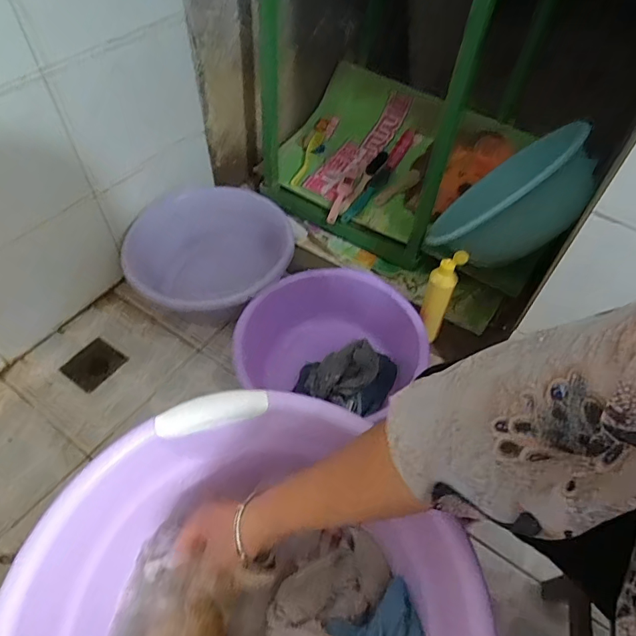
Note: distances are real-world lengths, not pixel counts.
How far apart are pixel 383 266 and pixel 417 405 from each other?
0.822m

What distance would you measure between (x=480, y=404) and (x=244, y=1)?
3.530 ft

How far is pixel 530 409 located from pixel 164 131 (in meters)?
1.072

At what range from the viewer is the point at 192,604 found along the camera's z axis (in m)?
0.476

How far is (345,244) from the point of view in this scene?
1165 mm

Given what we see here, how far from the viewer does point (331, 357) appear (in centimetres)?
90.4

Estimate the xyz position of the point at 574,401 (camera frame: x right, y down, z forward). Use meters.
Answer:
(0.150, 0.049, 0.270)

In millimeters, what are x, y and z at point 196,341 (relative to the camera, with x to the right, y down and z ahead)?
(-270, 53, 1028)

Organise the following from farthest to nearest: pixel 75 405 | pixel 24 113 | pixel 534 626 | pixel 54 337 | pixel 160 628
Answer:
pixel 54 337, pixel 75 405, pixel 24 113, pixel 534 626, pixel 160 628

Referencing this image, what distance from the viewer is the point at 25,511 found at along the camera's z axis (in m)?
0.827

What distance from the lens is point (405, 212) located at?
1237mm

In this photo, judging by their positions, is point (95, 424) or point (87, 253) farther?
point (87, 253)

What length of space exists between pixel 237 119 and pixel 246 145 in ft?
0.240

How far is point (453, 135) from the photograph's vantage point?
113.1 centimetres

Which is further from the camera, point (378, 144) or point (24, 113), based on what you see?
point (378, 144)

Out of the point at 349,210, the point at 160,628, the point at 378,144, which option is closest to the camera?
the point at 160,628

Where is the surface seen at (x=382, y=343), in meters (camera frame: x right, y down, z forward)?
(0.144, 0.057, 1.030)

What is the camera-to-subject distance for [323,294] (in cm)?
98.7

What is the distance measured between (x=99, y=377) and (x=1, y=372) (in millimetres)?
199

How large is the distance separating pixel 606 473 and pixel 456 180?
1095 mm

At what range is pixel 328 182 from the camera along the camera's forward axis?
1251 mm

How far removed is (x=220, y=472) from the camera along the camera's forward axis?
549 millimetres
